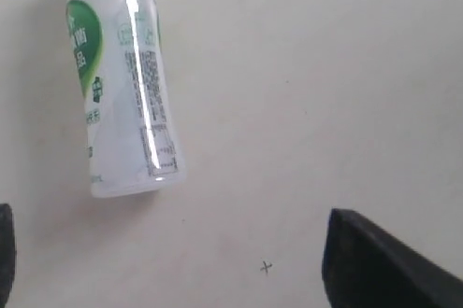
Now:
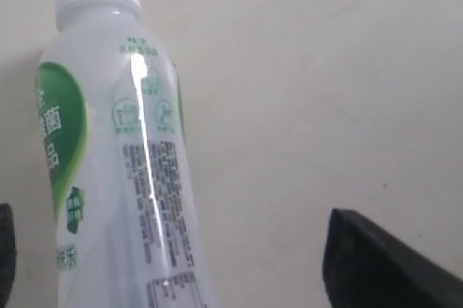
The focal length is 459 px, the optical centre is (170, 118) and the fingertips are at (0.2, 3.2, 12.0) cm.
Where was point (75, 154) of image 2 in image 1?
[96, 57]
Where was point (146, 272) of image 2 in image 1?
[139, 122]
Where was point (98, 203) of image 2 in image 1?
[111, 85]
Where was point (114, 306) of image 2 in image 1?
[122, 139]
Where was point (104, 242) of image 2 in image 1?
[115, 106]
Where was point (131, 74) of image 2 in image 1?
[127, 8]
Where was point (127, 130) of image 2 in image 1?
[127, 43]
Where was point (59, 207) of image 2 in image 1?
[87, 89]
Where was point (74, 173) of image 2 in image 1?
[96, 69]
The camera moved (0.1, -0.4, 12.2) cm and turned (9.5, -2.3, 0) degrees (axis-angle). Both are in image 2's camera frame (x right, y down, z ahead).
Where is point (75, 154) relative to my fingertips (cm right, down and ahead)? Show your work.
In image 1: (96, 57)
Lens distortion: small
Corrected for the turn = (96, 57) rotated by (-9.5, 2.3, 0) degrees = (115, 134)
Parallax in x = 115 - 75 = 40 px
Pixels from centre = 115 - 170 = -55 px
Depth = (focal length * move right - pixels from centre * move ahead) / parallax = (459 * 0.1 - (-55) * 12.2) / 40 = (45.9 - (-671)) / 40 = 716.9 / 40 = 17.9 cm
Right of the camera = (x - centre x) * depth / focal length = (75 - 170) * 17.9 / 459 = -3.7 cm
Down from the camera = (y - centre y) * depth / focal length = (154 - 118) * 17.9 / 459 = 1.4 cm
From the fingertips = (right, down, depth) - fingertips = (-3.7, 1.4, 17.9) - (0.2, 3.2, 12.0) = (-3.9, -1.8, 5.9) cm
If I closed now, would that point be between the fingertips? no
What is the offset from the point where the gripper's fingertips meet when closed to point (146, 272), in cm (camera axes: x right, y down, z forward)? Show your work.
In image 1: (139, 122)
Lens distortion: small
Corrected for the turn = (139, 122) rotated by (-9.5, 2.3, 0) degrees = (157, 199)
Parallax in y = 199 - 272 = -73 px
Pixels from centre = 199 - 118 = 81 px
Depth = (focal length * move down - pixels from centre * move ahead) / parallax = (459 * (-0.4) - 81 * 12.2) / (-73) = (-183.6 - 988.2) / (-73) = -1171.8 / (-73) = 16.1 cm
Right of the camera = (x - centre x) * depth / focal length = (146 - 170) * 16.1 / 459 = -0.8 cm
Down from the camera = (y - centre y) * depth / focal length = (272 - 118) * 16.1 / 459 = 5.4 cm
From the fingertips = (right, down, depth) - fingertips = (-0.8, 5.4, 16.1) - (0.2, 3.2, 12.0) = (-1.0, 2.2, 4.1) cm
If I closed now, would that point be between the fingertips? no
